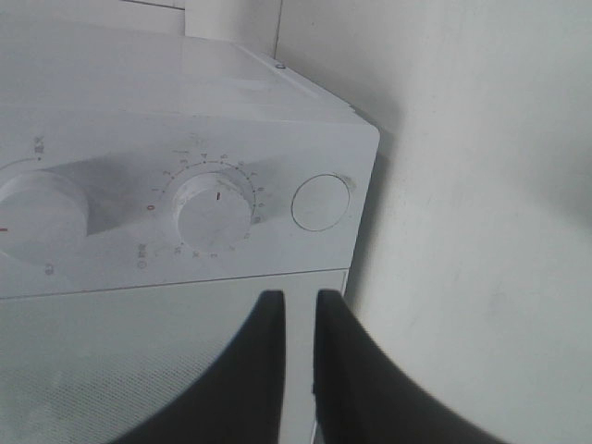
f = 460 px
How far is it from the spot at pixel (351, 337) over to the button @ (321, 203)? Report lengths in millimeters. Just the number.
171
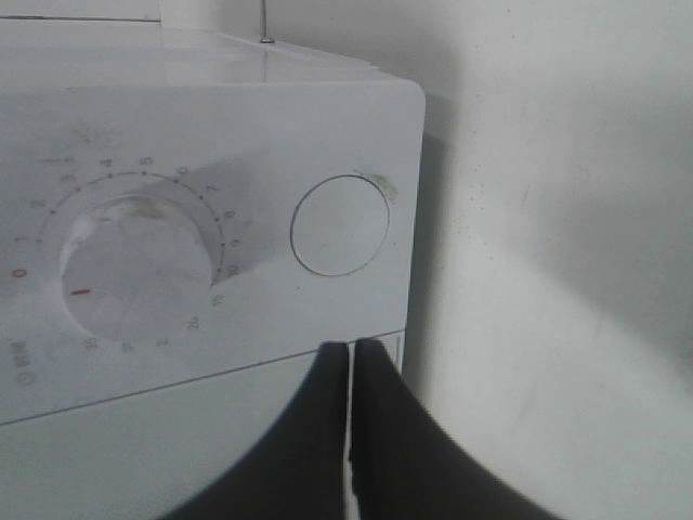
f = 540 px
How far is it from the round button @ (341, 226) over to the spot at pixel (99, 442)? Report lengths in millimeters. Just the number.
101
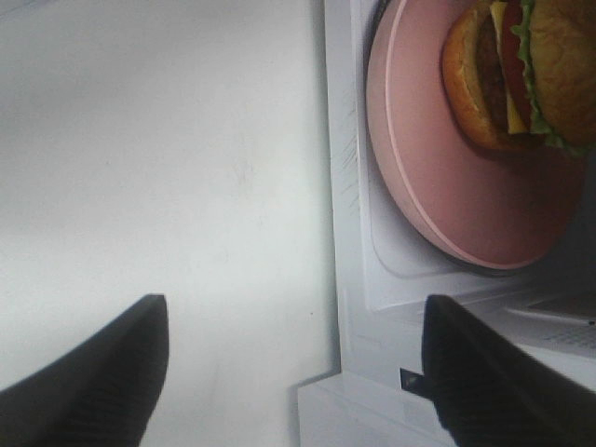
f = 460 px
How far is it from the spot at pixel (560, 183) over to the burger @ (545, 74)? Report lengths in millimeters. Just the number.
127
